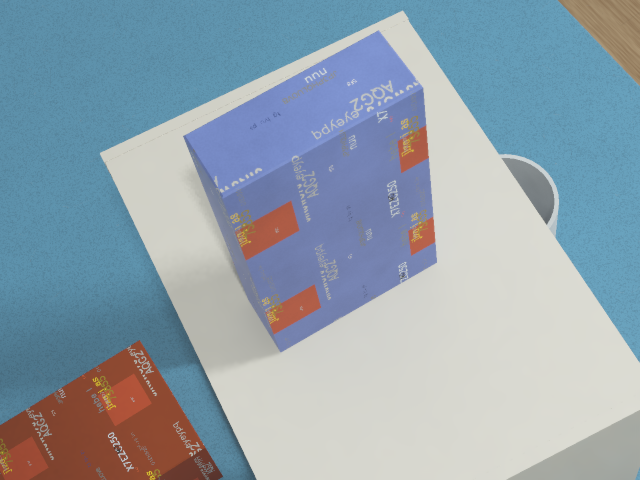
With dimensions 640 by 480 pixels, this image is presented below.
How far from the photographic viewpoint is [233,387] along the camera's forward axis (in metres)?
0.626

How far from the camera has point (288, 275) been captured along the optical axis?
1.871ft

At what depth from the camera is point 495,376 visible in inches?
24.10

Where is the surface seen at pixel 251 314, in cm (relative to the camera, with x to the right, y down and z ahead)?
(-3.5, 3.8, 64.3)

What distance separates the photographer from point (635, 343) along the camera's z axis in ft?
3.019

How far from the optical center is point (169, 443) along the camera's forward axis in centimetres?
85.5

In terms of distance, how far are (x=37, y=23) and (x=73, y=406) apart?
16.01 inches

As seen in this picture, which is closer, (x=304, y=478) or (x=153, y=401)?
(x=304, y=478)

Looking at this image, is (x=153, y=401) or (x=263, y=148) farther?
(x=153, y=401)

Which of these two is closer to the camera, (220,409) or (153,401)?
(153,401)

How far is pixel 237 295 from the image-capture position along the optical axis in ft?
2.129

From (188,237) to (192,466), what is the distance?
0.251 m

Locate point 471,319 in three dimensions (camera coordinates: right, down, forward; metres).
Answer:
(0.076, 0.040, 0.627)

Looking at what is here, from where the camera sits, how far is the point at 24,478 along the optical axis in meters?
0.855

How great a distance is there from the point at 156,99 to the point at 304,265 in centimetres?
53.5

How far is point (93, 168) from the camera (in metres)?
1.047

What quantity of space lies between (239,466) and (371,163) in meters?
0.437

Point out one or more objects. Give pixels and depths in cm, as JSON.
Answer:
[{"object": "box", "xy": [323, 188], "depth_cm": 52.6}]
